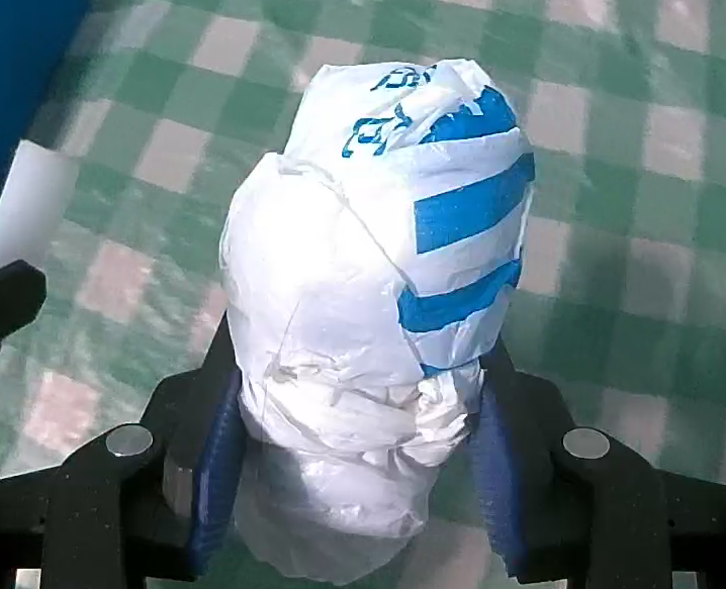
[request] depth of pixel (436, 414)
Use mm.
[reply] 94 millimeters
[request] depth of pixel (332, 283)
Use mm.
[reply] 83 millimeters
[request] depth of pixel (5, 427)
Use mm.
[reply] 265 millimeters
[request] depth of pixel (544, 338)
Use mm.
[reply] 262 millimeters
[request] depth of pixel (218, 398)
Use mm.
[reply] 94 millimeters
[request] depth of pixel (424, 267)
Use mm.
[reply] 82 millimeters
